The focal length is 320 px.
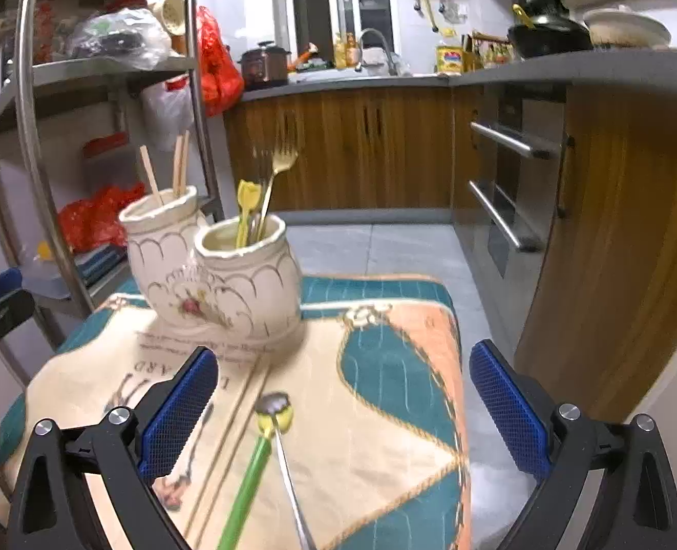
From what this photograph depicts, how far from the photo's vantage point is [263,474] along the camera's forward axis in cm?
17.1

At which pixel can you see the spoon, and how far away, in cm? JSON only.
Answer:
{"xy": [288, 478], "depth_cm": 16.9}

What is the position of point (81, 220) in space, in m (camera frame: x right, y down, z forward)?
(-0.579, -0.112, 0.526)

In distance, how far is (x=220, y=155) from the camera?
1533 millimetres

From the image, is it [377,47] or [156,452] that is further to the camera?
[377,47]

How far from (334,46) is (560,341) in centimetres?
210.8

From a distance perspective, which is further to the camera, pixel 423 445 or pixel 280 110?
pixel 280 110

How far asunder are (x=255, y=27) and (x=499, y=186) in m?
1.81

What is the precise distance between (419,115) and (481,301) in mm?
929

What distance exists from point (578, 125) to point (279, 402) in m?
0.56

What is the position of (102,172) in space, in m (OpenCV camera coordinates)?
(-0.683, -0.283, 0.686)

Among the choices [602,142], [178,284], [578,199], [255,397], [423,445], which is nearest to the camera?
[423,445]

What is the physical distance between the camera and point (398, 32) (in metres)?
1.55

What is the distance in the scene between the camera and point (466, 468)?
0.550ft

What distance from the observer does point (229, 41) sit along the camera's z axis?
1.41 meters

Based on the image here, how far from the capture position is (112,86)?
2.228ft

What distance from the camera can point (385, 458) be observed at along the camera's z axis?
0.580 ft

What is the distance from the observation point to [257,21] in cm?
148.3
